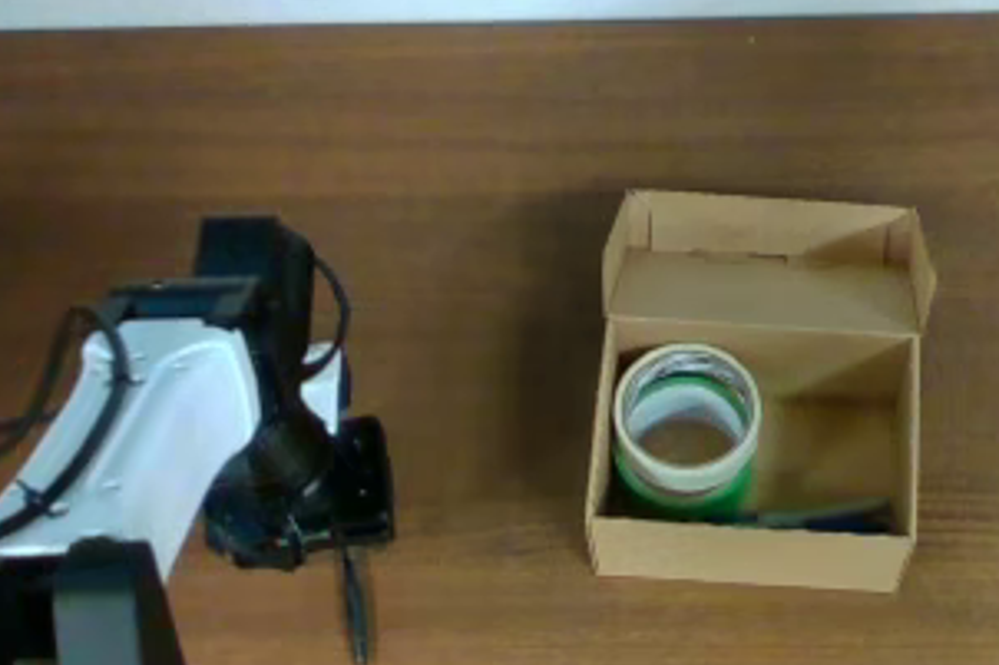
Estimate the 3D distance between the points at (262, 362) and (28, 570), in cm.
20.2
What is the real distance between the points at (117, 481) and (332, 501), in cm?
28.3
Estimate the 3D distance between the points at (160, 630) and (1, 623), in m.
0.060
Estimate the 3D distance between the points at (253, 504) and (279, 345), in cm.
14.0
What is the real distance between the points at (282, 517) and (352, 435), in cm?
6.5
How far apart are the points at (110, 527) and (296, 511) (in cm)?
29.4
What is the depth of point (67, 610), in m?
0.481
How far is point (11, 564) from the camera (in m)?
0.500
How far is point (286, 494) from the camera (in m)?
0.787
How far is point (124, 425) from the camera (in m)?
0.572
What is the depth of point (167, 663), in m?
0.506
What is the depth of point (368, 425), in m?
0.848
